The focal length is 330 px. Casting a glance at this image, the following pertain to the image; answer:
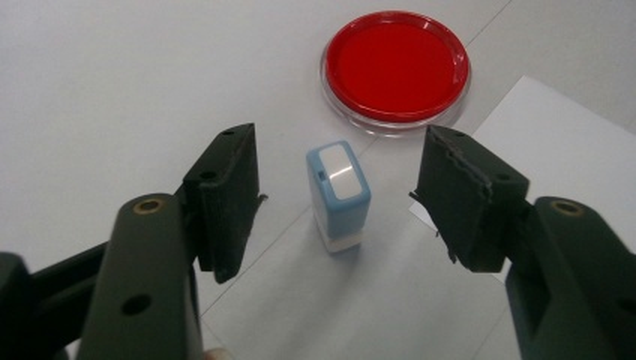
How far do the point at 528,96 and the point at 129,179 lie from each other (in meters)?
0.217

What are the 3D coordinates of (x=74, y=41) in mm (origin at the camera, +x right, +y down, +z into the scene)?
(-161, -92, 213)

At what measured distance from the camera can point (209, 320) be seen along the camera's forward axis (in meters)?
0.138

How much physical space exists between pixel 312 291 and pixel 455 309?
0.197ft

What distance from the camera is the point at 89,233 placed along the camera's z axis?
157 mm

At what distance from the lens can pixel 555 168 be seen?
0.158 metres

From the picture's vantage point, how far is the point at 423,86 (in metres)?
0.167

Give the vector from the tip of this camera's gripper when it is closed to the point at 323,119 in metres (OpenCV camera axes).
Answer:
(-0.002, -0.029, 0.070)

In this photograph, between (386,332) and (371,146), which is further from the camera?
(371,146)

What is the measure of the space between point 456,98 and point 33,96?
243 mm

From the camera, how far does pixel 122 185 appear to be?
16.7 centimetres

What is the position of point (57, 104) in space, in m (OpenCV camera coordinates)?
(-0.155, -0.045, 0.192)

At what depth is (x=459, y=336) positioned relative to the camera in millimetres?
130

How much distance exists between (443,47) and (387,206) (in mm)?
95

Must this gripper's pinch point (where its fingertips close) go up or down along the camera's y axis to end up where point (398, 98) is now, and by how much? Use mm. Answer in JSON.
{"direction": "up", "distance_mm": 37}

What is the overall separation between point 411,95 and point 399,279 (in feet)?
0.297

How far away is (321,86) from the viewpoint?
186mm

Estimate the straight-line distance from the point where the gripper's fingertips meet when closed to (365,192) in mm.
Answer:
17

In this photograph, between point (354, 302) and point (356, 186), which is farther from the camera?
point (354, 302)

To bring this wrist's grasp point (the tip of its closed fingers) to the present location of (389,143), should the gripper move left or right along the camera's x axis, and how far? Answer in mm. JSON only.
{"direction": "right", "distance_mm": 32}

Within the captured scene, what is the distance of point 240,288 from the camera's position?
0.469 ft

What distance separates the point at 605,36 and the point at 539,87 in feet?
0.195

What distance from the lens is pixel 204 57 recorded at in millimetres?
201

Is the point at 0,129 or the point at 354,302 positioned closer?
the point at 354,302

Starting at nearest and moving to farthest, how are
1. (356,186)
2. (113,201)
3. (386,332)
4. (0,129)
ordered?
1. (356,186)
2. (386,332)
3. (113,201)
4. (0,129)

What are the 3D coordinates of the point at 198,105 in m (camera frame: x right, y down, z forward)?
(-0.068, -0.043, 0.186)

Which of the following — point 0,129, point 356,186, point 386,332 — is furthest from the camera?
point 0,129
